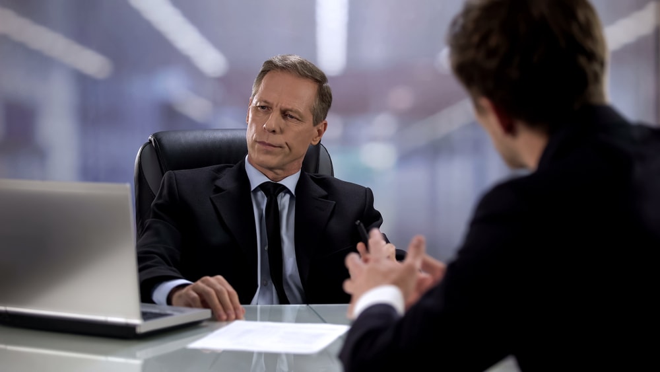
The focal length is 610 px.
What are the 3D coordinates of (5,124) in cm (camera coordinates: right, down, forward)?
(-218, -41, 412)

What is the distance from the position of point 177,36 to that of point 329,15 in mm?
1029

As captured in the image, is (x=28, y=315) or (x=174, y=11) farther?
(x=174, y=11)

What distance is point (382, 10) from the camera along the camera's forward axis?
4074 mm

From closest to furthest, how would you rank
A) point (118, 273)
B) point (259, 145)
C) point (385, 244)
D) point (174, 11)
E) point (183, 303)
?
point (118, 273), point (183, 303), point (385, 244), point (259, 145), point (174, 11)

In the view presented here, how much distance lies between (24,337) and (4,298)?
94 millimetres

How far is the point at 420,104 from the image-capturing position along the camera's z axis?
4109 millimetres

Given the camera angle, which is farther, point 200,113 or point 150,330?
point 200,113

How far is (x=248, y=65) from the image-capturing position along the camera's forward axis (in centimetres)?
411

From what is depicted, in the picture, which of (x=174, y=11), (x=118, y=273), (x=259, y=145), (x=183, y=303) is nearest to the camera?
(x=118, y=273)

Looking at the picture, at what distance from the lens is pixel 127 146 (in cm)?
413

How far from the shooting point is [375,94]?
4113 millimetres

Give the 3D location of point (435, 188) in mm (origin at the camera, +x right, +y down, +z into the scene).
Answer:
(709, 18, 4102)

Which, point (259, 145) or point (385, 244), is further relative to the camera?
point (259, 145)

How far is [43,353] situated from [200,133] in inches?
49.4

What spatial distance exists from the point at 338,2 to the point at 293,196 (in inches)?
92.6

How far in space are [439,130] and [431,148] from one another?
134 mm

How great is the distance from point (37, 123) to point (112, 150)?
0.54 metres

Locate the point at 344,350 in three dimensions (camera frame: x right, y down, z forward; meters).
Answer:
(0.02, 0.23, 0.85)

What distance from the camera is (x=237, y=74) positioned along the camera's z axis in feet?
13.5

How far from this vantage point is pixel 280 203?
6.79 feet

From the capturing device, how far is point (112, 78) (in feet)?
13.5

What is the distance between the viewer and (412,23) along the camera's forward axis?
4.08 meters
